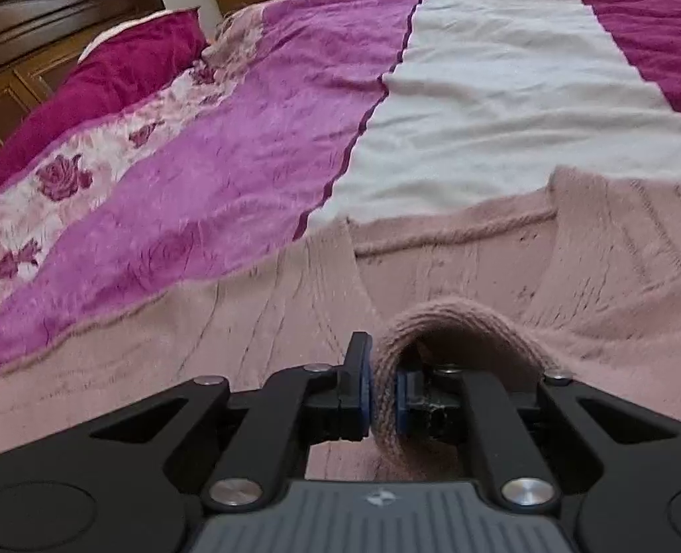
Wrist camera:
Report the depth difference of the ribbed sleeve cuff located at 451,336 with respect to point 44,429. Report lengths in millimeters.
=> -145 mm
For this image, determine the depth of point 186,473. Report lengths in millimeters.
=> 70 mm
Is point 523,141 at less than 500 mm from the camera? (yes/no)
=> yes
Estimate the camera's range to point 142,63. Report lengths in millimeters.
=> 1074 mm
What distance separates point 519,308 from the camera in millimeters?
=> 220 mm
